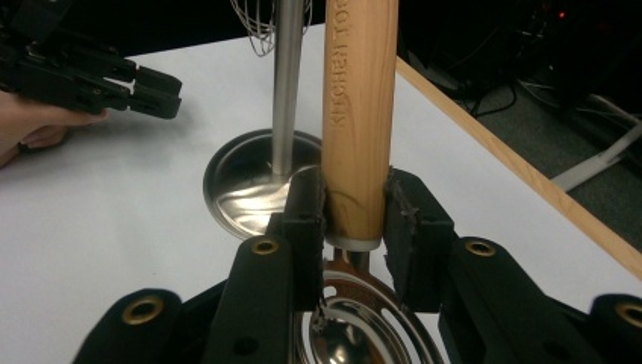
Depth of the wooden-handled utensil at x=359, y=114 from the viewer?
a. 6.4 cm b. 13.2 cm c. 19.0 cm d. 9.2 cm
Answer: d
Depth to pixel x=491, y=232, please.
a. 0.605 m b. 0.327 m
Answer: b
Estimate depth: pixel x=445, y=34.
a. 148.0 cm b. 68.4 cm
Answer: a
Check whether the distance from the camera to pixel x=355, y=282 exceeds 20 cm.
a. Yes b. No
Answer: b
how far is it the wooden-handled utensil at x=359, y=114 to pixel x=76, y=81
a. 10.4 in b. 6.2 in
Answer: a
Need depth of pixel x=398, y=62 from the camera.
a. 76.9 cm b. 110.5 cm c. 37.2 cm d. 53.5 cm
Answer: d
